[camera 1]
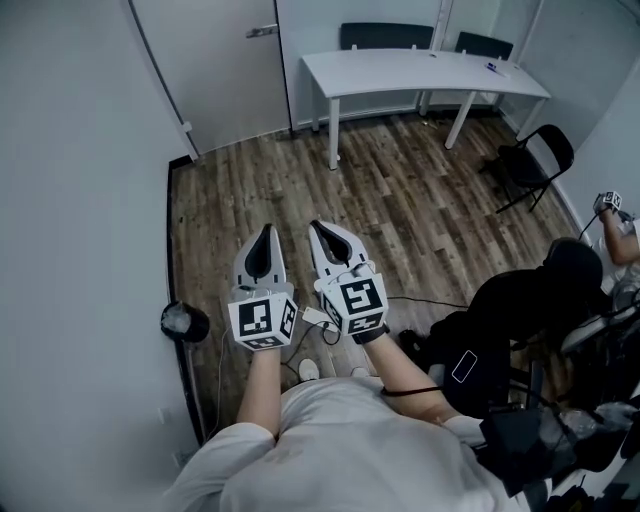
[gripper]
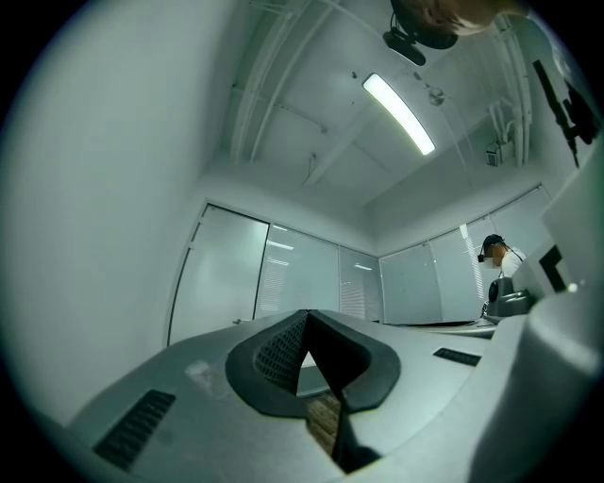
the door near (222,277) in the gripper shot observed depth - 1.48 meters.
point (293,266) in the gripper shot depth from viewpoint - 1.99 meters.
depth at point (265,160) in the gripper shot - 2.44 meters.
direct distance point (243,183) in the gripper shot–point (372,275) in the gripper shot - 2.99 meters.
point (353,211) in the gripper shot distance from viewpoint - 3.30 meters.
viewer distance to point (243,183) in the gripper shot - 2.04 meters.
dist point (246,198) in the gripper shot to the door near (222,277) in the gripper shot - 1.17 meters.
